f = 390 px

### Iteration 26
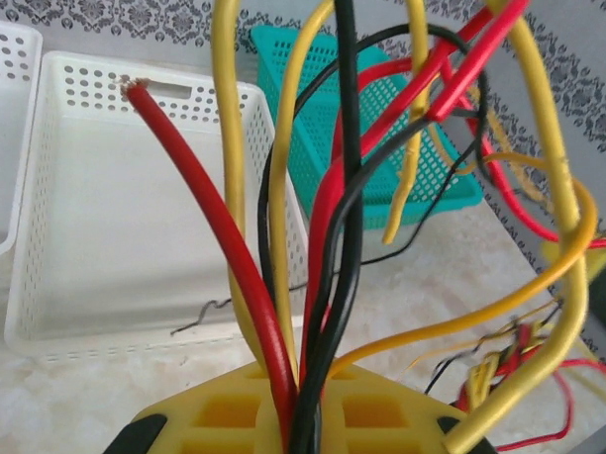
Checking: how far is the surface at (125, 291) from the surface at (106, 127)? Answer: From the surface at (125, 291) to the surface at (106, 127) it is 22.9cm.
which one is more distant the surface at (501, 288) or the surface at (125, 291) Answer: Comparing the surface at (125, 291) and the surface at (501, 288), the more distant object is the surface at (501, 288).
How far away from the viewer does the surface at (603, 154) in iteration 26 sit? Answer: The z-distance from the camera to the surface at (603, 154) in iteration 26 is 64.3cm.

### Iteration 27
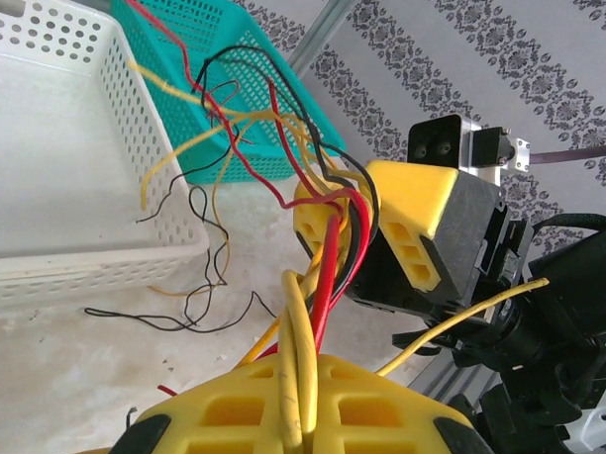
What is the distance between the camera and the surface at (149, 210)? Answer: Relative to the camera, the surface at (149, 210) sits at a depth of 40.9cm.

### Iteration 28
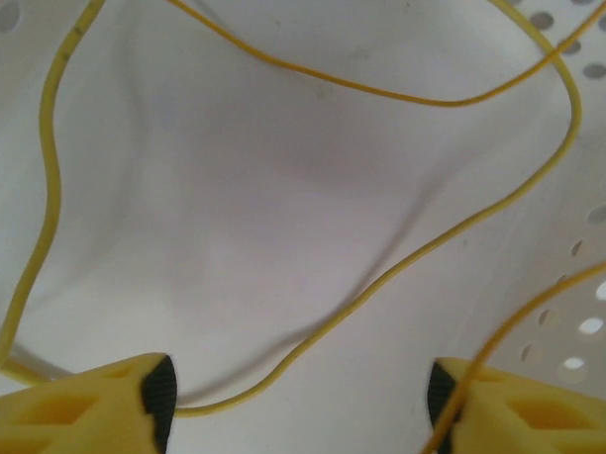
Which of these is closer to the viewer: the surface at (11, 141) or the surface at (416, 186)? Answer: Comparing how far the surface at (11, 141) and the surface at (416, 186) are from the camera, the nearer is the surface at (11, 141).
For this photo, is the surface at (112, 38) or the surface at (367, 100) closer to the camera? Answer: When the surface at (112, 38) and the surface at (367, 100) are compared by distance to the camera, the closer is the surface at (112, 38).
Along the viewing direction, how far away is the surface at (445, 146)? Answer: Measured from the camera, the surface at (445, 146) is 15.3cm away.
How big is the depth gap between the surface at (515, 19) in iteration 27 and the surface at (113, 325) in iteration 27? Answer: Along the optical axis, the surface at (515, 19) in iteration 27 lies beyond the surface at (113, 325) in iteration 27 by 32.2cm.
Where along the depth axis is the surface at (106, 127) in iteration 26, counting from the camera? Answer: The depth of the surface at (106, 127) in iteration 26 is 49.0cm.
